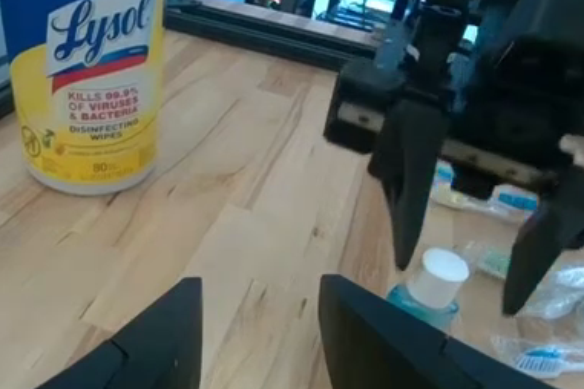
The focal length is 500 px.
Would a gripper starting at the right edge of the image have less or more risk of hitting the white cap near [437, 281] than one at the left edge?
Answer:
More.
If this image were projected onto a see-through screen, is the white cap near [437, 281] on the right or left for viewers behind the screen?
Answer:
Left.
